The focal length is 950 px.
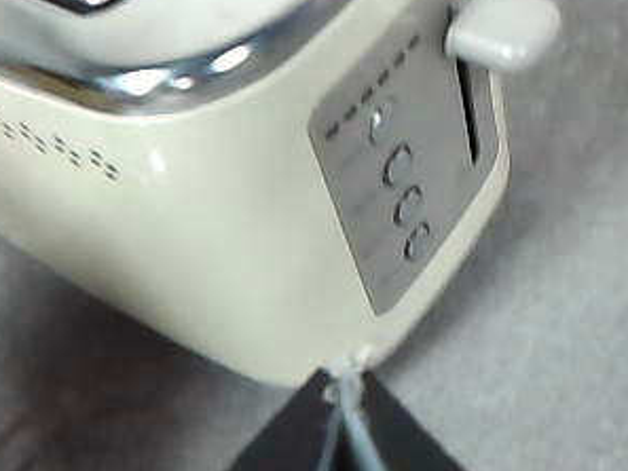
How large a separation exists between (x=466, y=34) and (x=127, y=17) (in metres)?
0.100

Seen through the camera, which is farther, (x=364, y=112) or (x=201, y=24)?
(x=364, y=112)

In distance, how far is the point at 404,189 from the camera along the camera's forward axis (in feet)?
0.990

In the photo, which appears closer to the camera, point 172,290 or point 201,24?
point 201,24

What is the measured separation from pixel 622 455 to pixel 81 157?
20.9 cm

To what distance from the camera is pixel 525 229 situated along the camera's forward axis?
1.287 feet

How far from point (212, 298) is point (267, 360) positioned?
0.041 meters

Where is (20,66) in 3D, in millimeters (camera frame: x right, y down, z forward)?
(-74, -43, 244)

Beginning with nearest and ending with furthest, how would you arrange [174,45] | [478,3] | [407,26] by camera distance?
[174,45], [407,26], [478,3]

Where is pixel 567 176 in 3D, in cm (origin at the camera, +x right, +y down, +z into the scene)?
(10.9, -2.5, 40.2)

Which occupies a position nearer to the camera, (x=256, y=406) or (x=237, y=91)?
(x=237, y=91)

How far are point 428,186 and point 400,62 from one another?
0.059m

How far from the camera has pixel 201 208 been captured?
10.25 inches

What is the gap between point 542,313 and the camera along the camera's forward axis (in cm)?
36.9

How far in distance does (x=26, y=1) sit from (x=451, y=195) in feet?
0.510

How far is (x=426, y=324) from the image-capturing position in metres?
0.379

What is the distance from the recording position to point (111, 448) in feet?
1.251

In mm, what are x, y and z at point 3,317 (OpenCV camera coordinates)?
(-137, 36, 430)

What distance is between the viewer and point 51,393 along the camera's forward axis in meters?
0.403

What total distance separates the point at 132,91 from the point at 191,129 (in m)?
0.017

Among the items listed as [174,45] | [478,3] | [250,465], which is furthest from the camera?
[478,3]

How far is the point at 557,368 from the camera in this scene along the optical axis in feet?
1.166

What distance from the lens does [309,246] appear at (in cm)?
28.2
